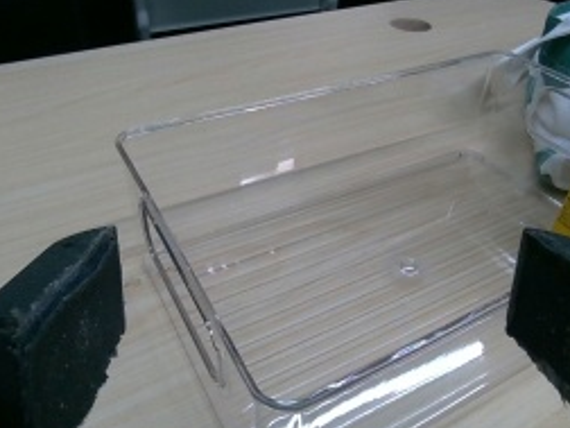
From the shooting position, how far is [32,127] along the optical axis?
0.39 metres

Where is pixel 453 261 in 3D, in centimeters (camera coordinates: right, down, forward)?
(9.8, 2.8, 28.8)

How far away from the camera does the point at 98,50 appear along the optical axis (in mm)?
507

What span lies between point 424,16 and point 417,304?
0.48m

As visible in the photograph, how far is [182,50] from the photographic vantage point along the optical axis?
515 mm

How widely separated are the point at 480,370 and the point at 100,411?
172 millimetres

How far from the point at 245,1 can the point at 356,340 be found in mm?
1211

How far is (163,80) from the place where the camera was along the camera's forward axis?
46.1cm

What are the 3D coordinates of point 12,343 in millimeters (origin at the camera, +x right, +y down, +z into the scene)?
(-34, 16, 60)

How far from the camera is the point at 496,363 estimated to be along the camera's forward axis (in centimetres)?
22.7

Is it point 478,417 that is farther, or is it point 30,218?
point 30,218

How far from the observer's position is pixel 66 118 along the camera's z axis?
401 millimetres

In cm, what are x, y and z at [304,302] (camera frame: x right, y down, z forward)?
(1.0, 4.7, 26.0)

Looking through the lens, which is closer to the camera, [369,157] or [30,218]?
[30,218]

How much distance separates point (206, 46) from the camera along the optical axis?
527 millimetres

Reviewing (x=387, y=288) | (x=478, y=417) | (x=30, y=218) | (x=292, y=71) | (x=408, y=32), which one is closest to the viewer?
(x=478, y=417)

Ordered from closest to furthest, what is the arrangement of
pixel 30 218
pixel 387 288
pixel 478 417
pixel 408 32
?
pixel 478 417, pixel 387 288, pixel 30 218, pixel 408 32

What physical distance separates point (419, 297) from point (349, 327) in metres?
0.04

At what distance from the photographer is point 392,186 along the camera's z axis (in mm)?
342

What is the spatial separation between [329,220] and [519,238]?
118mm

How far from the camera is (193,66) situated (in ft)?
1.59

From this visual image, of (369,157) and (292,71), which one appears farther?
(292,71)

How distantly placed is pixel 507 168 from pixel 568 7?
0.18 m
